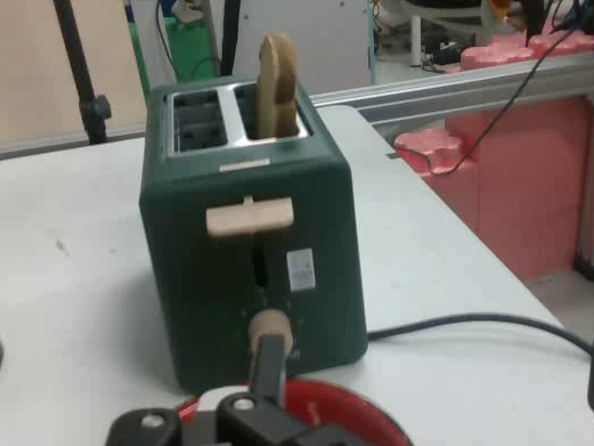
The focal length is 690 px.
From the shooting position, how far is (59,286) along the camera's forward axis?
2.051 ft

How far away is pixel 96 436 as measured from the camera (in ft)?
1.50

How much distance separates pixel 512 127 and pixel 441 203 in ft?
2.34

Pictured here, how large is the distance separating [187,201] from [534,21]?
5.244 ft

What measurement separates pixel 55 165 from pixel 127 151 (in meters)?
0.09

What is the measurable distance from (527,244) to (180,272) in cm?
118.3

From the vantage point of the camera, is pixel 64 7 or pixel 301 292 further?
pixel 64 7

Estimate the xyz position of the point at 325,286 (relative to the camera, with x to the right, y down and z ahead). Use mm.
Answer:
(18, 41, 442)

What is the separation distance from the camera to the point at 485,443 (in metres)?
0.41

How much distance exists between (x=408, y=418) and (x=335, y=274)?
101 millimetres

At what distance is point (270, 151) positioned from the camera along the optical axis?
42.3 cm

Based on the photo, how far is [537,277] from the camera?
1511mm

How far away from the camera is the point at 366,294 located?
55.6 cm

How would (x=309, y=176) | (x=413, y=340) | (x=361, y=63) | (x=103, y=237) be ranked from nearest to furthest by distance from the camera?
(x=309, y=176) → (x=413, y=340) → (x=103, y=237) → (x=361, y=63)

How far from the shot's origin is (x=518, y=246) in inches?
57.35

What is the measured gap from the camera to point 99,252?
26.53 inches

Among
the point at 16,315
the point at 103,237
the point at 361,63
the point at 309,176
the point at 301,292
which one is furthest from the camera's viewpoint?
the point at 361,63

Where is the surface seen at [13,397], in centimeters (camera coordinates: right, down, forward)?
(-20.2, 12.4, 50.1)

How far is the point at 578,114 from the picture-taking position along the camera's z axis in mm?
1341

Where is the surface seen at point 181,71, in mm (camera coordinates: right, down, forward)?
(-423, -559, 2565)

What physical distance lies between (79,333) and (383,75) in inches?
99.86

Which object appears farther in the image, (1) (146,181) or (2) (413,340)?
(2) (413,340)

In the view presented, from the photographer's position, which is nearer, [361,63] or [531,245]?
[361,63]
